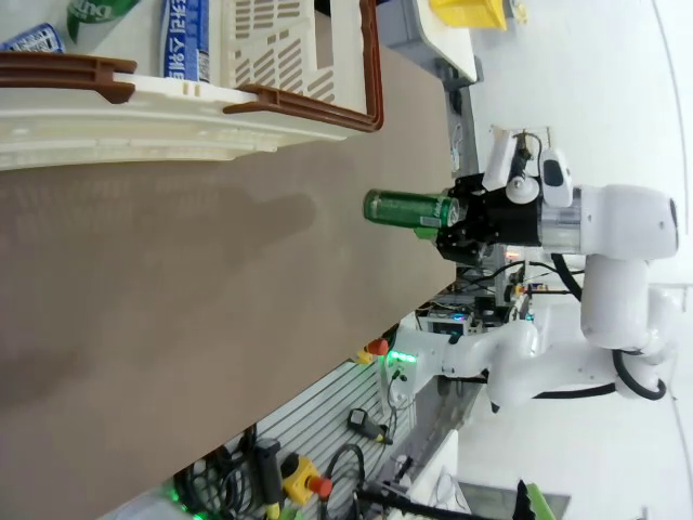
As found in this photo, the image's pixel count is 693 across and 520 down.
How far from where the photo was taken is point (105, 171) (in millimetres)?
229

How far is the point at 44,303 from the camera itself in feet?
0.645

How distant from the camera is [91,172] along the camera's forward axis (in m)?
0.220

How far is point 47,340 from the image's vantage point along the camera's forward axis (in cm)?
19.7

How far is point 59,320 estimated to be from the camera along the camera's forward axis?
0.205m

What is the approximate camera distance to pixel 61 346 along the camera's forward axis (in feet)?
0.675

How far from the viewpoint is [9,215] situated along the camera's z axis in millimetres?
171

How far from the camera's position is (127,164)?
24.3cm
